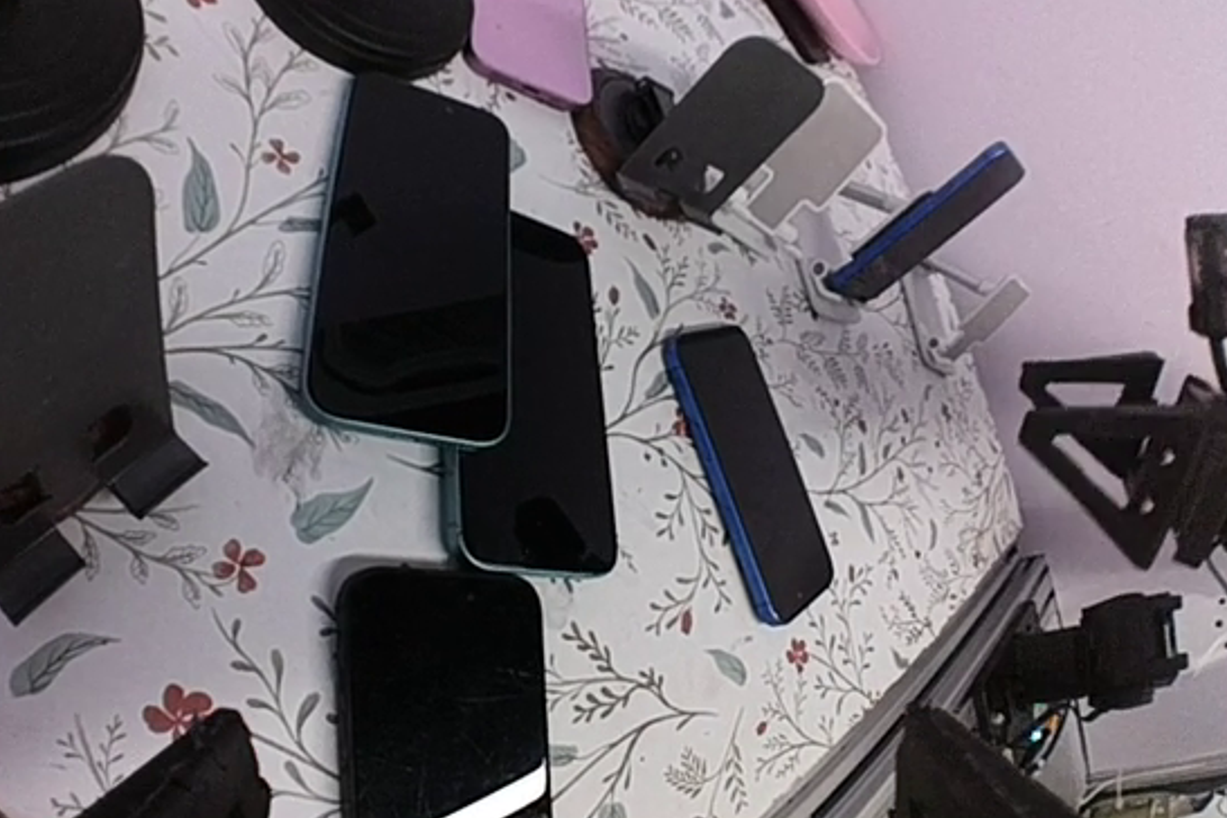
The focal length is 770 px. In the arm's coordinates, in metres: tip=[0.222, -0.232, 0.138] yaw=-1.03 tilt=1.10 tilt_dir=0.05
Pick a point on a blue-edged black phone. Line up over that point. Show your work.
Blue-edged black phone: pixel (713, 371)
Spot straight below the gripper: (247, 724)
Gap right in the image ≈ 0.200 m
Gap up in the image ≈ 0.169 m
Image right, in the arm's axes = (cos(yaw), sin(yaw)) = (cos(-1.03), sin(-1.03)) = (0.515, -0.857)
Image up, in the arm's axes = (-sin(yaw), cos(yaw)) = (0.857, 0.515)
Move = gap right × image right + gap up × image up = 0.200 × (0.515, -0.857) + 0.169 × (0.857, 0.515) = (0.248, -0.084) m
Goal = tip + move = (0.222, -0.232) + (0.248, -0.084) = (0.470, -0.316) m
Length of the move = √(0.248² + (-0.084)²) = 0.262 m
Lined up already (within 0.02 m)? 0.262 ≥ 0.02, so no
